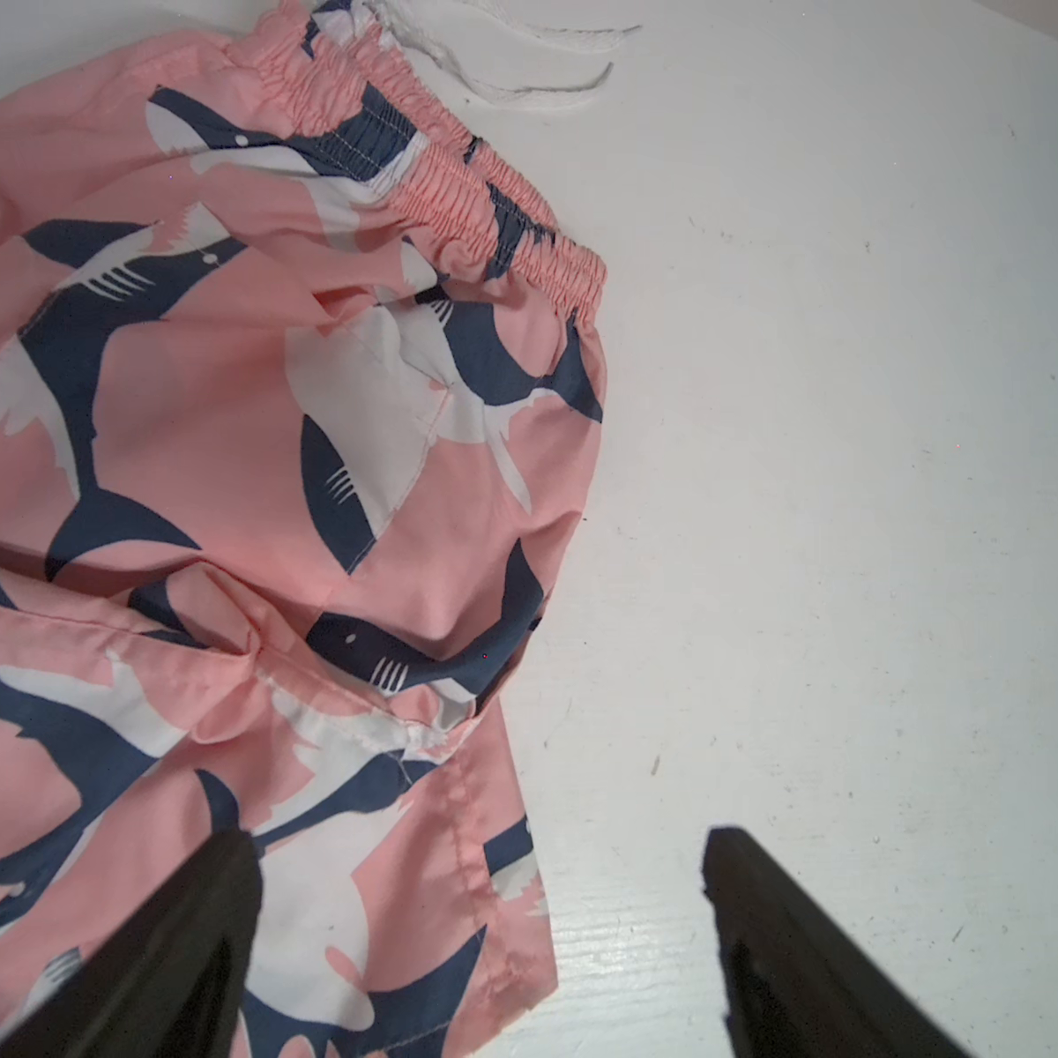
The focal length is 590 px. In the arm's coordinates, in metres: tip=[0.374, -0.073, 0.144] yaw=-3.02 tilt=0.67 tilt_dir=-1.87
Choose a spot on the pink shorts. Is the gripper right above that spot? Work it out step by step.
Pink shorts: at (197, 456)
Spot straight below the gripper: (394, 740)
Gap right in the picture ≈ -0.059 m
Gap up in the picture ≈ 0.079 m
Picture right, in the arm's axes = (cos(yaw), sin(yaw)) = (cos(-3.02), sin(-3.02)) = (-0.993, -0.121)
Picture up, in the arm's axes = (-sin(yaw), cos(yaw)) = (0.121, -0.993)
Move = gap right × picture right + gap up × picture up = -0.059 × (-0.993, -0.121) + 0.079 × (0.121, -0.993) = (0.068, -0.071) m
Target = tip + move = (0.374, -0.073) + (0.068, -0.071) = (0.442, -0.144) m
Length of the move = √(0.068² + (-0.071)²) = 0.098 m
Lined up (within 0.02 m)? 0.098 ≥ 0.02, so no
